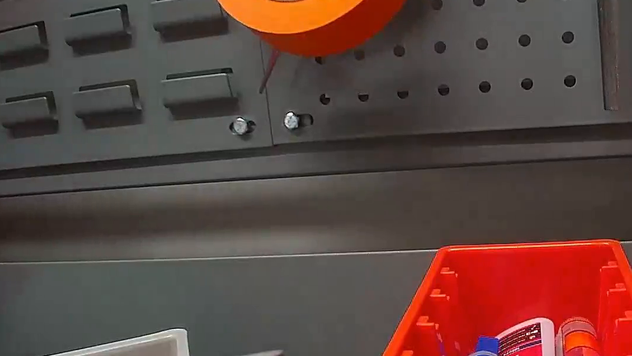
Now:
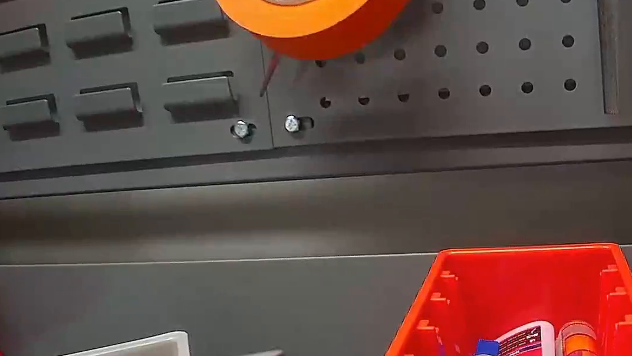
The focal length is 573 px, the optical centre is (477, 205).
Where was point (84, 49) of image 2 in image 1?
[83, 46]
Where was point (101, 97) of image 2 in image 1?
[100, 94]
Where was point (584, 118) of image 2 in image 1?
[584, 114]
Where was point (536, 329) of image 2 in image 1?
[536, 326]
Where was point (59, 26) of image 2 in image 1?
[58, 23]
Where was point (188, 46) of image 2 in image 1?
[187, 43]
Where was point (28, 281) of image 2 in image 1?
[27, 279]
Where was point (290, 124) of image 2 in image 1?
[290, 121]
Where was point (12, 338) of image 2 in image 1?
[11, 336]
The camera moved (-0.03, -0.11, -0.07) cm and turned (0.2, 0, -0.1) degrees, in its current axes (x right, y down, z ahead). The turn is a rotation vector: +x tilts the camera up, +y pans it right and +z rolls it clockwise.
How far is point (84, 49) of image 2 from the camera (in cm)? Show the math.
Match in image 1: (83, 46)
Lens distortion: too large to triangulate
Depth by eye ≈ 36.9 cm
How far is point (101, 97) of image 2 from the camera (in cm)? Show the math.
Match in image 1: (100, 94)
Lens distortion: too large to triangulate
Depth by eye ≈ 37.3 cm
